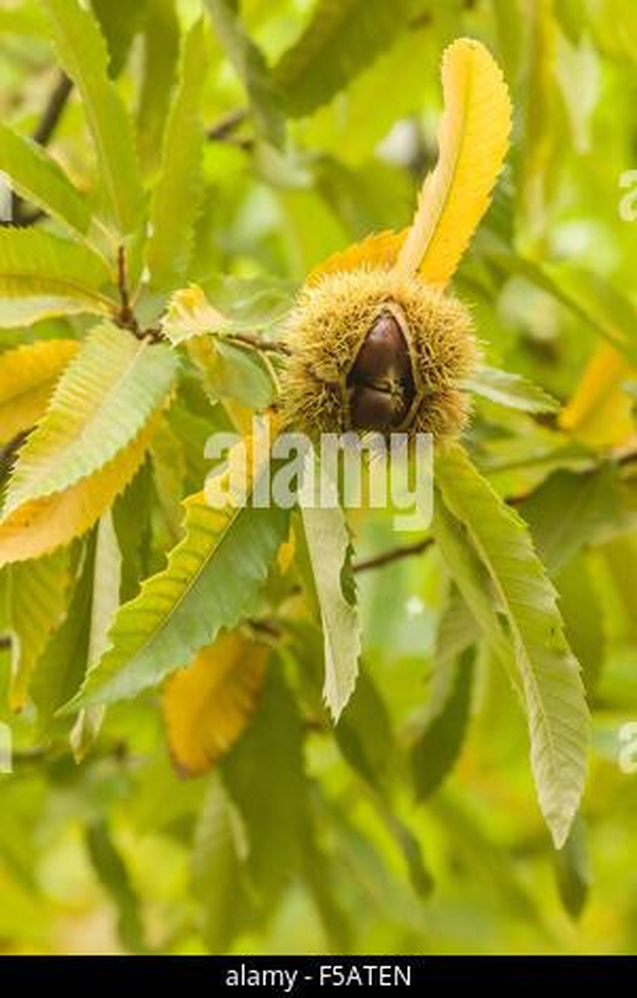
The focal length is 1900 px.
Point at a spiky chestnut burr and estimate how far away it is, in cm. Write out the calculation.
Position in the image: (376, 357)
Opposite edges: (291, 353), (476, 359)
Size in pixels = sqrt((476 - 291)**2 + (359 - 353)**2) = 185 px
Physical size ~ 5.7 cm
Depth = focal length * physical size / size in pixels = 1900 * 5.7 / 185 = 58.5 cm
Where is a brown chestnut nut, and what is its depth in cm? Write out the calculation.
Position in the image: (383, 353)
Opposite edges: (370, 381), (396, 321)
Size in pixels = sqrt((396 - 370)**2 + (381 - 321)**2) = 65 px
Physical size ~ 2.0 cm
Depth = focal length * physical size / size in pixels = 1900 * 2.0 / 65 = 58.5 cm
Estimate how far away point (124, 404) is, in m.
0.601
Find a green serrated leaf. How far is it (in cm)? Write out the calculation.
Position in the image: (527, 640)
Opposite edges: (455, 444), (561, 844)
Size in pixels = sqrt((561 - 455)**2 + (844 - 444)**2) = 414 px
Physical size ~ 12.9 cm
Depth = focal length * physical size / size in pixels = 1900 * 12.9 / 414 = 59.2 cm
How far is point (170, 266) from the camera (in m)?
0.700
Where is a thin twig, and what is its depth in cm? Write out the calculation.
Position in the image: (124, 296)
Opposite edges: (117, 247), (134, 334)
Size in pixels = sqrt((134 - 117)**2 + (334 - 247)**2) = 89 px
Physical size ~ 3.2 cm
Depth = focal length * physical size / size in pixels = 1900 * 3.2 / 89 = 68.3 cm
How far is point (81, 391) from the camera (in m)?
0.600
